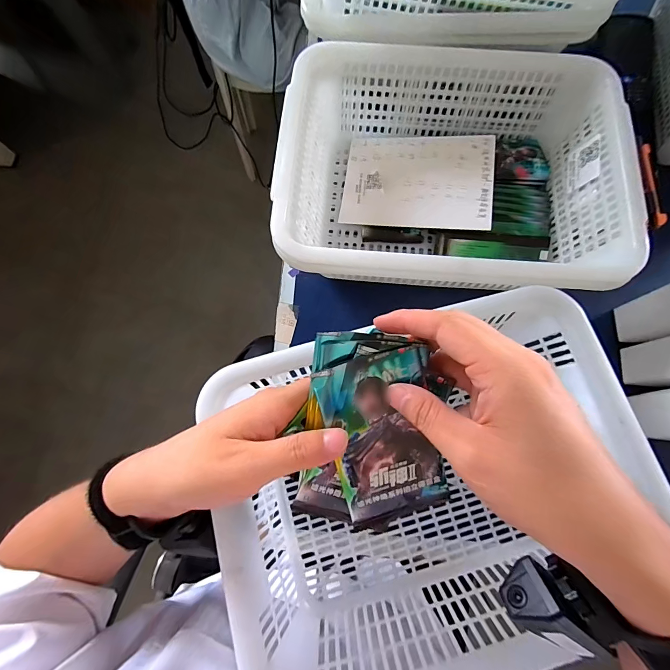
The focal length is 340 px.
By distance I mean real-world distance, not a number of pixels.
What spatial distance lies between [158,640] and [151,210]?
131.9 centimetres

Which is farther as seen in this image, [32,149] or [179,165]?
[32,149]

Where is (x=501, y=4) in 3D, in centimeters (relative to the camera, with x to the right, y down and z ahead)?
(18.2, -36.3, 37.5)

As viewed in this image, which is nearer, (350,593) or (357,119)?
(350,593)

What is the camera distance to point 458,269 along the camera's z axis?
1.011 feet

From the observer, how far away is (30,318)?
1216 millimetres

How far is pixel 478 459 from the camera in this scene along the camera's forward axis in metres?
0.17

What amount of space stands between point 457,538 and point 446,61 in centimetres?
51.4

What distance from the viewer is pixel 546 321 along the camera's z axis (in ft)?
1.05

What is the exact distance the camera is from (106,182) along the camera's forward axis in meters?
1.67

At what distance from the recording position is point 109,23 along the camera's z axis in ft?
4.58

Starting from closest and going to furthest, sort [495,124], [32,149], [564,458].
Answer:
[564,458] < [495,124] < [32,149]

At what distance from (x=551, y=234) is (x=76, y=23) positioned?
6.170 ft

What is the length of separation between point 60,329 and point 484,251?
146.6cm

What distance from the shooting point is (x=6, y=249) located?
1.50m

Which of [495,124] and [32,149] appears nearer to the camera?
[495,124]

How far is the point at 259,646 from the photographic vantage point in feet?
0.83

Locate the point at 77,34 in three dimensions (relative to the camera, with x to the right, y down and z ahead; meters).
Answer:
(-1.002, -1.173, 1.333)

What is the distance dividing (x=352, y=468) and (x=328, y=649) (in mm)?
188

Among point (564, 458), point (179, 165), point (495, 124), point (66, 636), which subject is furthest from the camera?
point (179, 165)

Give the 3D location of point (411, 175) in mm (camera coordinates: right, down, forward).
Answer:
(96, -201, 430)

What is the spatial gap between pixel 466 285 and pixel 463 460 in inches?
10.68

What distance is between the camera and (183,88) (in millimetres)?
1038
